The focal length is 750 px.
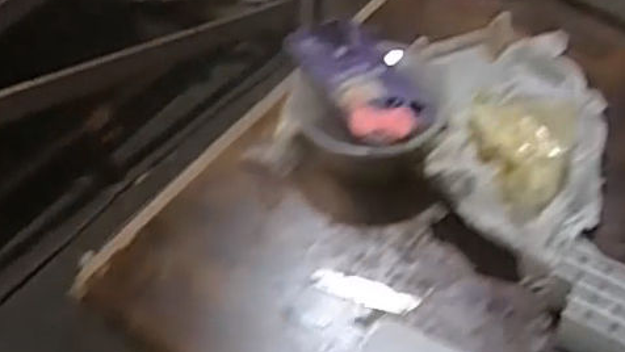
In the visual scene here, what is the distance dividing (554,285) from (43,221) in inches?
61.24

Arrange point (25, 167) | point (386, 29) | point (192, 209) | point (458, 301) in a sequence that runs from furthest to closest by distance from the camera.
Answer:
point (25, 167), point (386, 29), point (192, 209), point (458, 301)

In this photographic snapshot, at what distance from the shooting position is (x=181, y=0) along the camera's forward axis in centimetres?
225.0

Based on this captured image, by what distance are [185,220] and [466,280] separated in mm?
266

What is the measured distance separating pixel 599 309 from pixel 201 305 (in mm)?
335

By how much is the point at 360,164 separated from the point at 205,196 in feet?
0.50

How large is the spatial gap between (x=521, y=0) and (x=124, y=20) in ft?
5.14

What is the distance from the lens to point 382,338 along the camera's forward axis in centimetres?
59.7

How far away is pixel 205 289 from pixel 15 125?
1.30 meters

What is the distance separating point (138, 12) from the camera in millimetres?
2262

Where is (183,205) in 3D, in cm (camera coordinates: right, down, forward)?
(-12.2, 2.9, 71.8)

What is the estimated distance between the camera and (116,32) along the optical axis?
7.495 ft

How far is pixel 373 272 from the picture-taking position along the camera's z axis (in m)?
0.66

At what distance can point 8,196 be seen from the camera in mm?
1824

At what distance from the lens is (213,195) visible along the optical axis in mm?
726

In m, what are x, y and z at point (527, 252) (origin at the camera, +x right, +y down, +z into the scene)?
(0.186, 0.067, 0.641)

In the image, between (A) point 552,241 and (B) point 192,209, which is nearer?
(A) point 552,241

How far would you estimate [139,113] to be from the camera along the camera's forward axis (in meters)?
2.05

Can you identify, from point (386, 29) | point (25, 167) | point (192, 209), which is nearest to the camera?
point (192, 209)

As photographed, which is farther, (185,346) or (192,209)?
(192,209)

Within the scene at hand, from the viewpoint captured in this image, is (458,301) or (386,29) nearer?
(458,301)

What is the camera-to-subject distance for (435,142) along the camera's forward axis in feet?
2.25

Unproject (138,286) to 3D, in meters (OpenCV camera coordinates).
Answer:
(-0.155, 0.100, 0.672)
